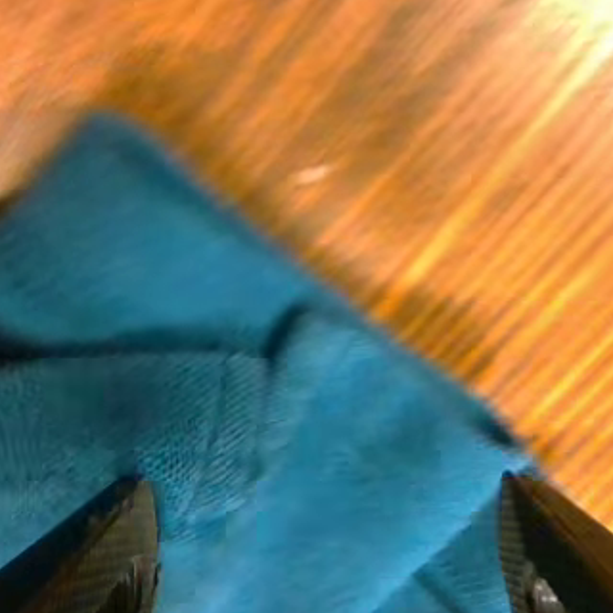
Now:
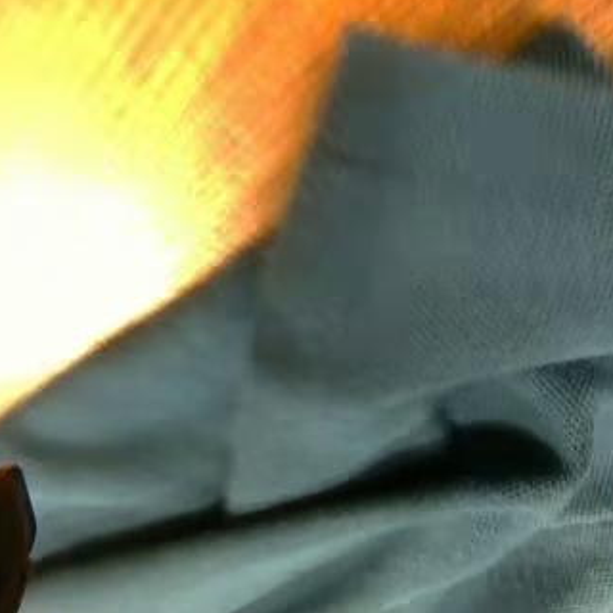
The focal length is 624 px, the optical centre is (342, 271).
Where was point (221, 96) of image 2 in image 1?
out of view
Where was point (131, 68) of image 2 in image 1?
out of view
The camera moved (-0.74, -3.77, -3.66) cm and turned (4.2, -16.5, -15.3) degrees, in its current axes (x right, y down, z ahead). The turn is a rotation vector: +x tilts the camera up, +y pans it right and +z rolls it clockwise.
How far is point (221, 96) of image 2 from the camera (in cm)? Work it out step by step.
Same point in image 1: out of view, so can't triangulate
Estimated depth ≈ 12.1 cm
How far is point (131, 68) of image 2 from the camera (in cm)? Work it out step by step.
Same point in image 1: out of view, so can't triangulate
Estimated depth ≈ 12.1 cm
